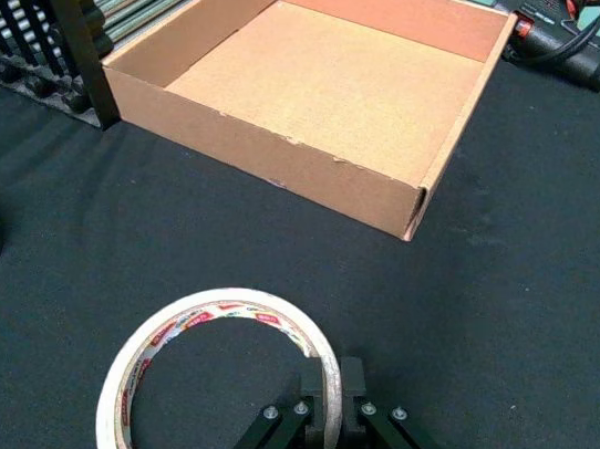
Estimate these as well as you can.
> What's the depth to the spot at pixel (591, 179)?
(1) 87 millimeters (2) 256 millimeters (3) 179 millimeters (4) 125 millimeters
2
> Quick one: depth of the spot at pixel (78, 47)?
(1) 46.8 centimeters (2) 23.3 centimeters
2
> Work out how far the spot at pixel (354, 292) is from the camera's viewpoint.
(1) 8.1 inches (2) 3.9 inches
1
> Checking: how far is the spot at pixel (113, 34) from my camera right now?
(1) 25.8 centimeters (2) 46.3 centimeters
1
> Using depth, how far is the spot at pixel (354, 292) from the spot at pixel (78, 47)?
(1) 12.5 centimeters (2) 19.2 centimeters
2
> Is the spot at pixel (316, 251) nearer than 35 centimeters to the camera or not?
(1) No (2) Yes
2
